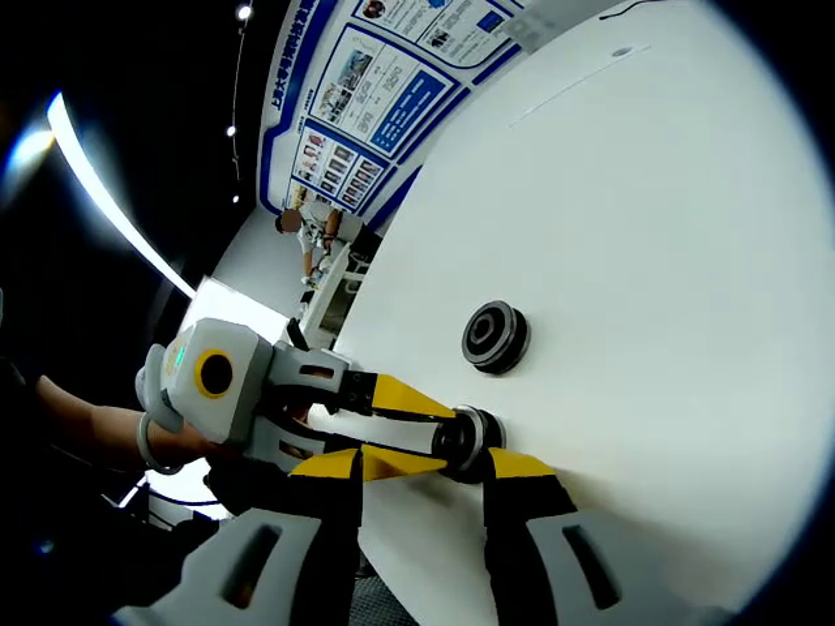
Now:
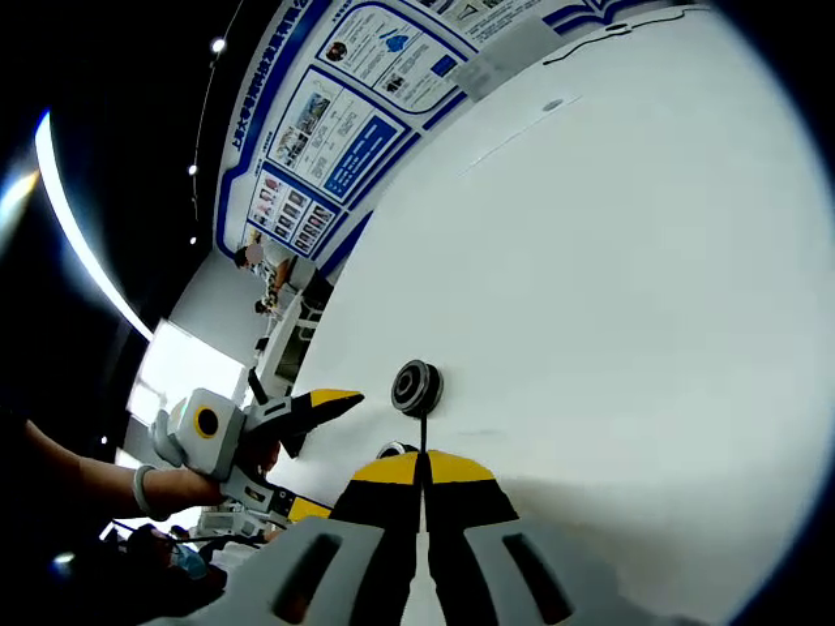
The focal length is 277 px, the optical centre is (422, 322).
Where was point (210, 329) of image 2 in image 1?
[255, 284]
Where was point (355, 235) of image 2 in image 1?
[404, 190]
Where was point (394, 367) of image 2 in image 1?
[468, 309]
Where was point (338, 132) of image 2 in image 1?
[383, 87]
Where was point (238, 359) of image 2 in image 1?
[282, 312]
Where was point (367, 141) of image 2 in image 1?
[414, 95]
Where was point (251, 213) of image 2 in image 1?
[295, 169]
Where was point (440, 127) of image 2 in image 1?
[491, 80]
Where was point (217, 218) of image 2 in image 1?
[260, 176]
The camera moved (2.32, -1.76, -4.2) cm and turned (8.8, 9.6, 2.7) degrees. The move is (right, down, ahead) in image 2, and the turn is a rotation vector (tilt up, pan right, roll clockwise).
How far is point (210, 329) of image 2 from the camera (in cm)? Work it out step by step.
Match in image 1: (255, 284)
Lens distortion: too large to triangulate
Depth: about 330.3 cm
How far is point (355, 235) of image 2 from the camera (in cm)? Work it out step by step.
Match in image 1: (404, 190)
Lens distortion: too large to triangulate
Depth: about 296.3 cm
